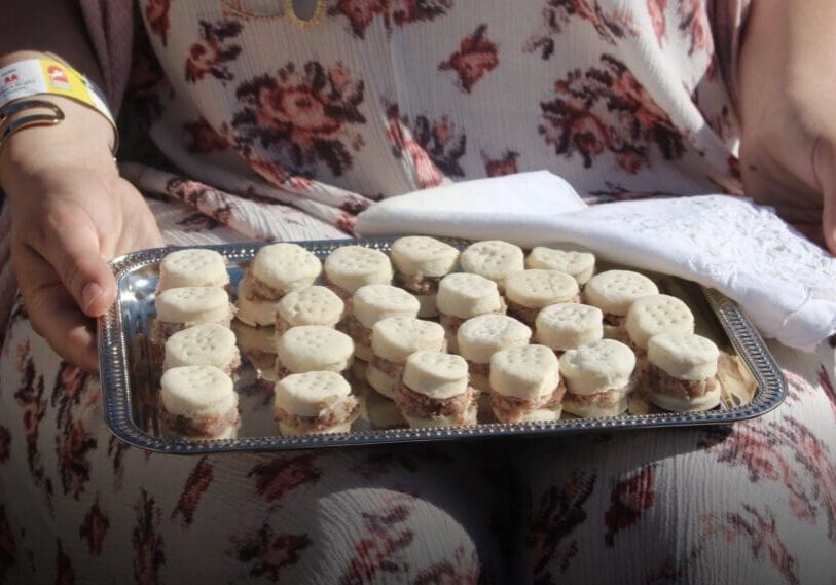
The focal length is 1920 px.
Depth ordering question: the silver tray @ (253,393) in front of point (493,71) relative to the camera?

yes

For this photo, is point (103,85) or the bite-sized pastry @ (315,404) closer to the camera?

bite-sized pastry @ (315,404)

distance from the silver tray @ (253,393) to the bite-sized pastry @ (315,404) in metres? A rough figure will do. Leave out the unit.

0.06

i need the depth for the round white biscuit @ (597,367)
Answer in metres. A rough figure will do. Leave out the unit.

1.06

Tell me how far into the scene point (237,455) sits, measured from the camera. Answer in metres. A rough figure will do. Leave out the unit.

1.03

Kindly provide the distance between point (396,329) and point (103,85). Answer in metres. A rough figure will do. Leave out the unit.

0.31

